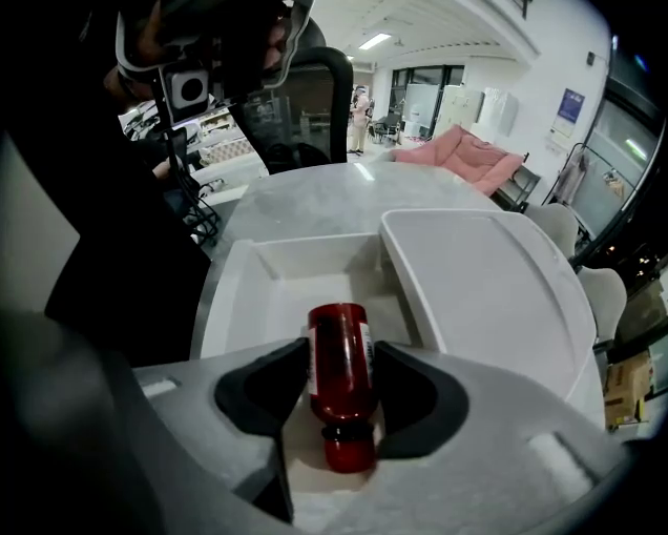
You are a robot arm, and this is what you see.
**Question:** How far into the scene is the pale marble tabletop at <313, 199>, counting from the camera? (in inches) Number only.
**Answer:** 11.4

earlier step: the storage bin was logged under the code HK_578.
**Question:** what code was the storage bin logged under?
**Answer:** HK_578

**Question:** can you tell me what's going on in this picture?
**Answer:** a gripper with black fingers is holding a red bottle over a white bin with its lid leaning beside it on a table, with an office-like room and a pink sofa behind.

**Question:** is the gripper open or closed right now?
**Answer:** partly open, around something

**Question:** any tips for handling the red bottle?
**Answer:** grip it firmly but gently around the body and keep it steady so it doesn't slip.

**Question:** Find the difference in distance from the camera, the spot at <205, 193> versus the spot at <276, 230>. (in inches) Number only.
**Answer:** 83.4

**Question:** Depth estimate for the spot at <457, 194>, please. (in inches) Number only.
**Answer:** 12.5

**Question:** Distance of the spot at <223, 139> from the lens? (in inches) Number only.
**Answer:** 81.6

